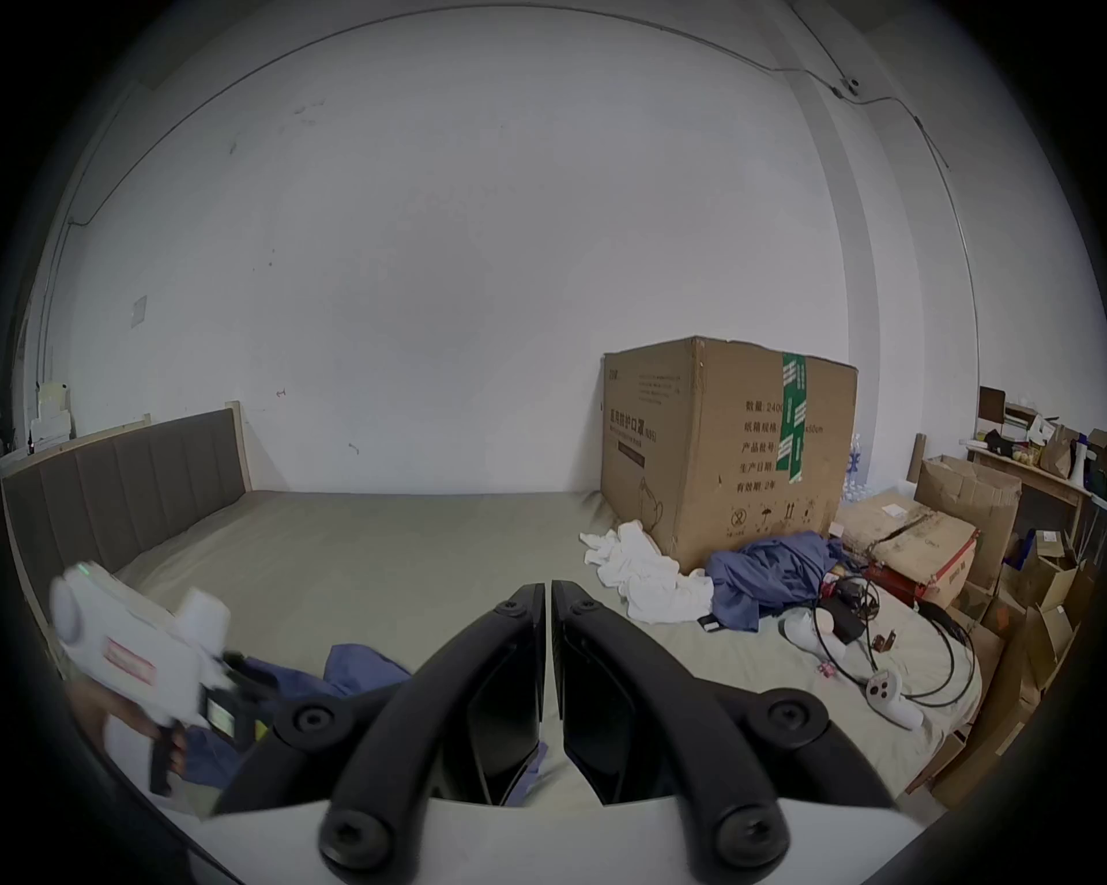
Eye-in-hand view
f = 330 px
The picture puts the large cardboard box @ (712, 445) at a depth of 575 millimeters.
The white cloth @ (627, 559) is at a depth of 653 millimeters.
